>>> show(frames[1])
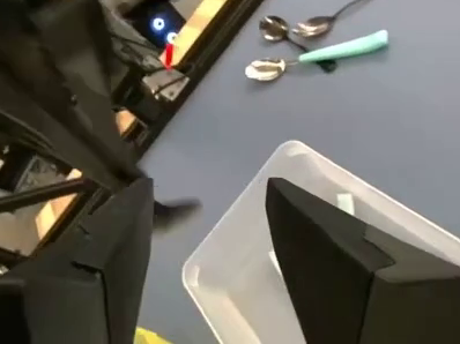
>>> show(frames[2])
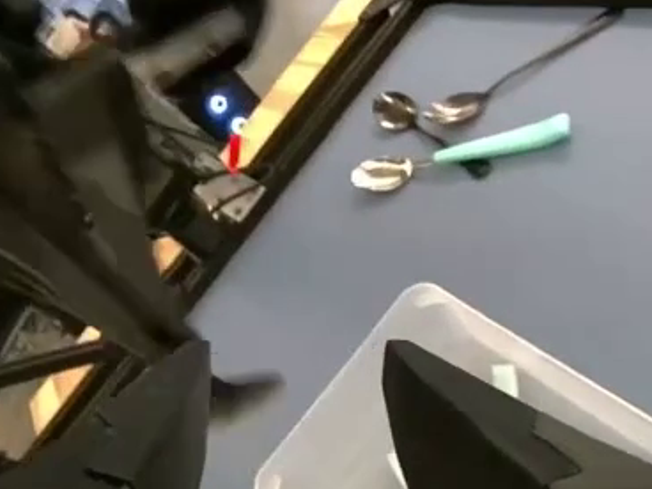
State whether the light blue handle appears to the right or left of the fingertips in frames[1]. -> right
